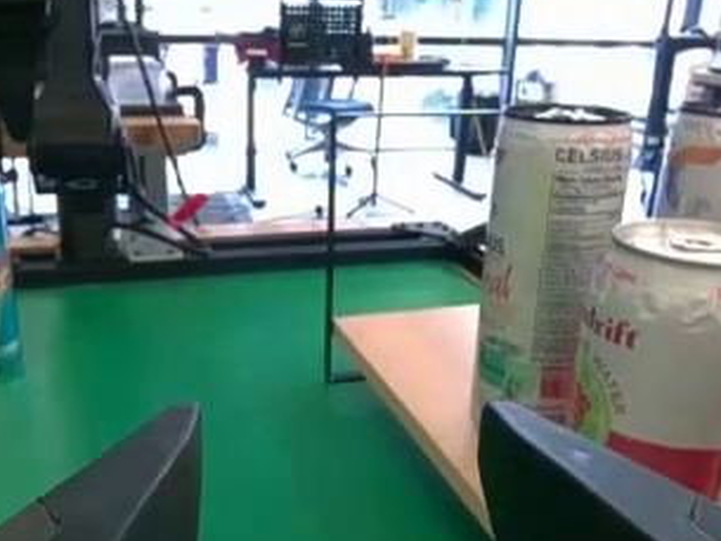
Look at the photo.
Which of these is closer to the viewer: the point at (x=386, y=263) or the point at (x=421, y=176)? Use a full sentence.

Comparing the point at (x=386, y=263) with the point at (x=421, y=176), the nearer to the camera is the point at (x=386, y=263).

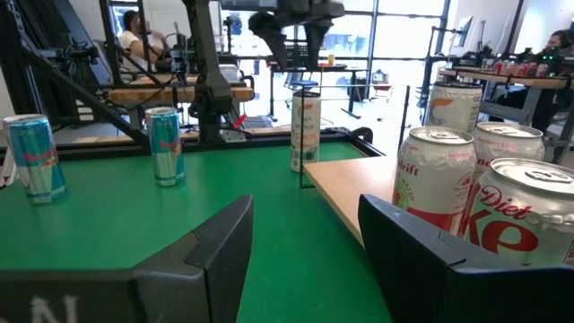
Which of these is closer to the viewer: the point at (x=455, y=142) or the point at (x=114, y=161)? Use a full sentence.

Comparing the point at (x=455, y=142) with the point at (x=114, y=161), the nearer to the camera is the point at (x=455, y=142).

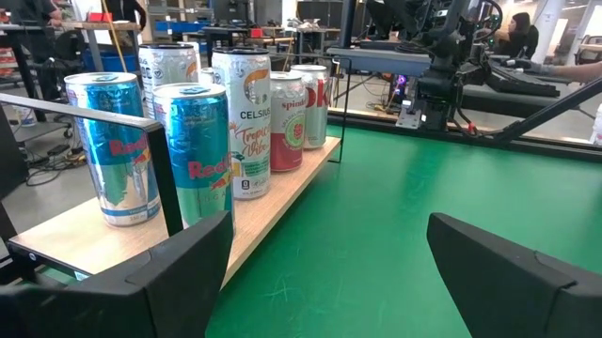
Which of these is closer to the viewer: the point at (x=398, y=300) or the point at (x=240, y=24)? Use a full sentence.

Comparing the point at (x=398, y=300) with the point at (x=240, y=24), the nearer to the camera is the point at (x=398, y=300).

